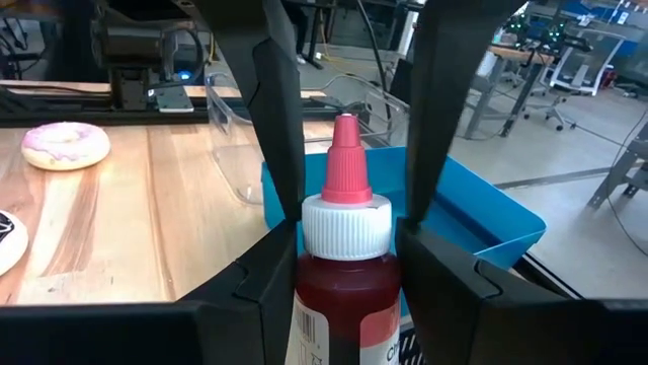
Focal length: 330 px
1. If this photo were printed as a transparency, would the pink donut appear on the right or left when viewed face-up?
left
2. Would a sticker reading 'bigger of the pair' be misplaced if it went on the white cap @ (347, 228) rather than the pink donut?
yes
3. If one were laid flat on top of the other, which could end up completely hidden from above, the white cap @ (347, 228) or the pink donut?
the white cap
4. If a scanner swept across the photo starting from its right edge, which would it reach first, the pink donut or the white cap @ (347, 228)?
the white cap
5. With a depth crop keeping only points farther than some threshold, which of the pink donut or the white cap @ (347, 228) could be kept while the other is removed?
the pink donut
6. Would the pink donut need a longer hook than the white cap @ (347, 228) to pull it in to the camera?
yes
